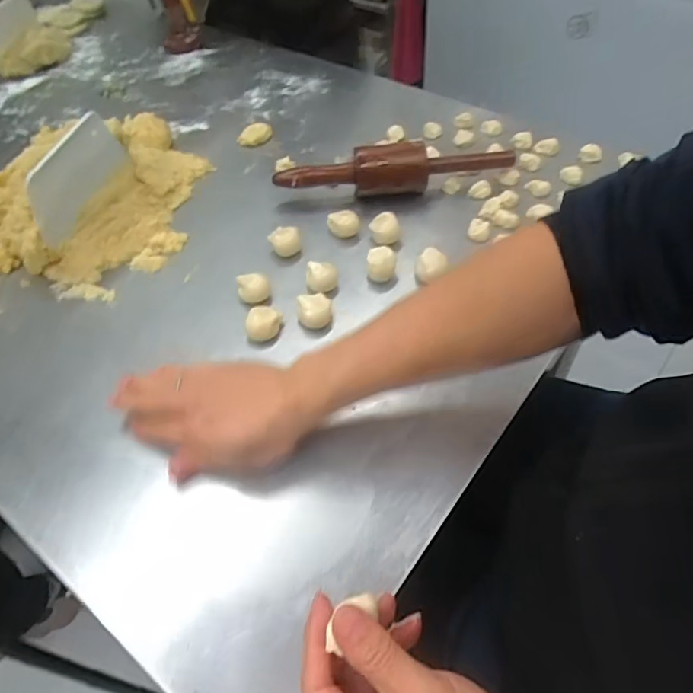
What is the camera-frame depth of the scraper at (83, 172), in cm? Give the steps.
Opposite edges: (114, 136), (35, 222)
Physical size across the line of sight ≈ 13.0 cm
Apparent size = √((114 - 35)² + (222 - 136)²) = 117 px
Focal length ≈ 550 px
Distance = focal length · physical size / apparent size = 550 · 13.0 / 117 = 61.1 cm
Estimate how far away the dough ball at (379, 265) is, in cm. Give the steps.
Opposite edges: (381, 245), (381, 284)
Physical size across the line of sight ≈ 4.2 cm
Apparent size = 284 - 245 = 39 px
Distance = focal length · physical size / apparent size = 550 · 4.2 / 39 = 59.2 cm
